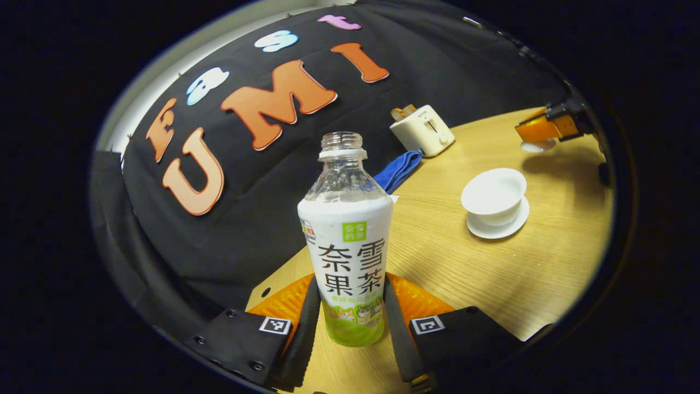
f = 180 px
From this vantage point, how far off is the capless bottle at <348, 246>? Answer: 93 mm.
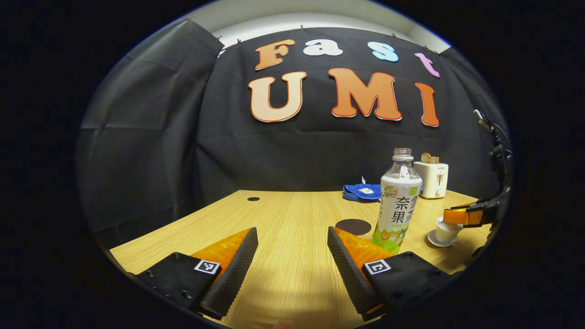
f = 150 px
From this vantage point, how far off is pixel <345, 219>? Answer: 398 mm.
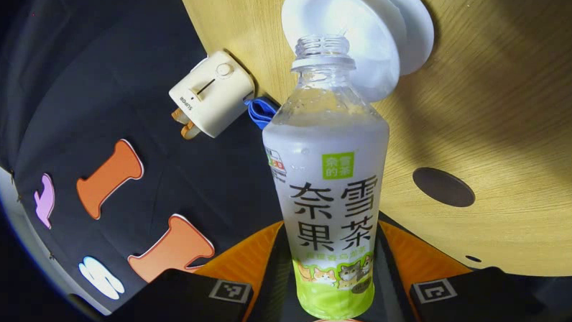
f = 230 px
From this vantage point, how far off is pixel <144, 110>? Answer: 682 mm.
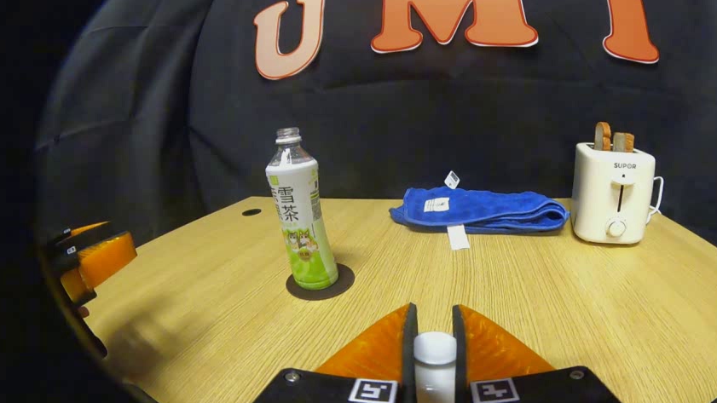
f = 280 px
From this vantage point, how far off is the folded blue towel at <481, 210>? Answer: 477 mm.
